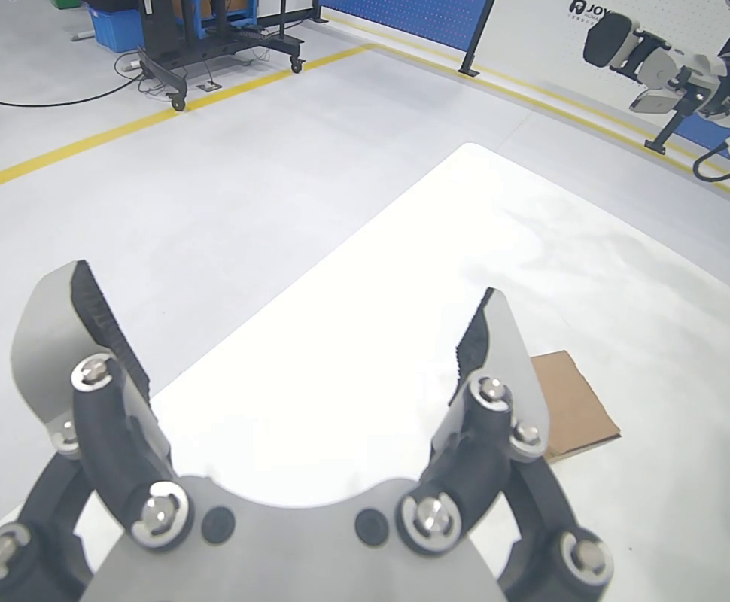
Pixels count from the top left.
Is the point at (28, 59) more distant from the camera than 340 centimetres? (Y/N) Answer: N
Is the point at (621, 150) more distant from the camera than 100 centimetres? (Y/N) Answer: Y
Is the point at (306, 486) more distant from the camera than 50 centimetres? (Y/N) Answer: N
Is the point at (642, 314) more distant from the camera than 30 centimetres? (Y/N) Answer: Y
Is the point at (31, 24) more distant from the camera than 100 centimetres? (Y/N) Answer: Y
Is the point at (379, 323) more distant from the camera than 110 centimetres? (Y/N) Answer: N
